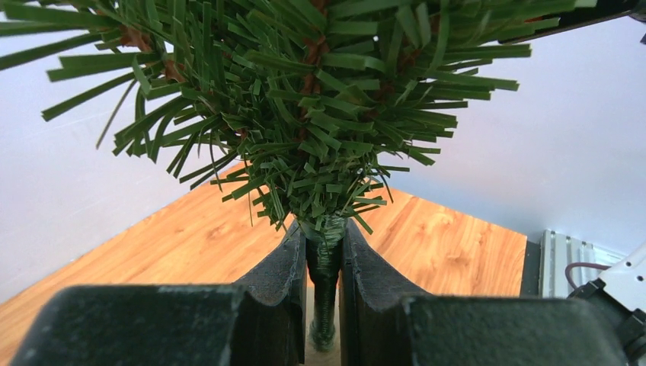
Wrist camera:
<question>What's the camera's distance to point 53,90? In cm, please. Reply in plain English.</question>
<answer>Point 53,90 appears at a camera distance of 48.0 centimeters.</answer>
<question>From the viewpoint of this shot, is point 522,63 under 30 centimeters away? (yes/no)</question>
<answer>No</answer>
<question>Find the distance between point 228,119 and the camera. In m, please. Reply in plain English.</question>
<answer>In camera coordinates, point 228,119 has a depth of 0.097 meters.</answer>
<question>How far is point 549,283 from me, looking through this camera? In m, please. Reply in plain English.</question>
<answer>From the viewpoint of this photo, point 549,283 is 0.608 meters away.</answer>
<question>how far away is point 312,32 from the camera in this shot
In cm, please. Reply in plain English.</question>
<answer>Point 312,32 lies at roughly 7.7 centimeters from the camera.</answer>
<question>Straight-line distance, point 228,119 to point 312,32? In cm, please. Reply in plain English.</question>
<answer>The segment joining point 228,119 and point 312,32 has a length of 3.7 centimeters.</answer>
